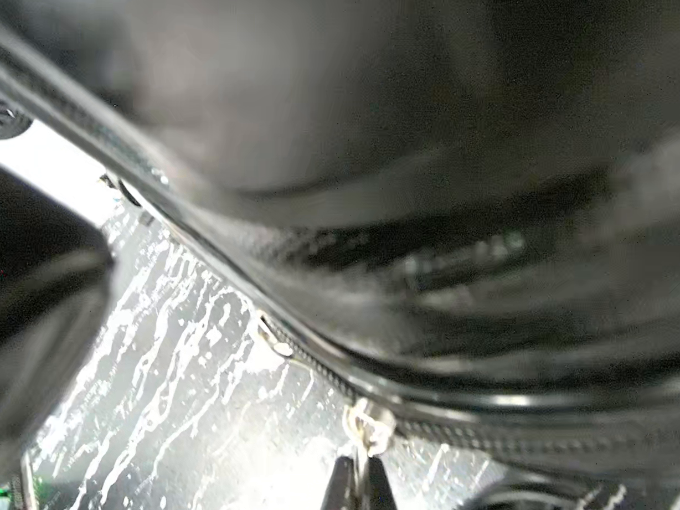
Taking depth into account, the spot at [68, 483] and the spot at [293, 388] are 243 mm apart.
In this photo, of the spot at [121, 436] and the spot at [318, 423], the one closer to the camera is the spot at [318, 423].
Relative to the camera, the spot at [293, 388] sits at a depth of 219 mm.
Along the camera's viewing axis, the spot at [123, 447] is 295 mm out.
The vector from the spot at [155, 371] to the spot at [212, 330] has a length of 67 mm.
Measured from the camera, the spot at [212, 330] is 292 mm away.
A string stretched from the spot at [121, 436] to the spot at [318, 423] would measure 197 mm.
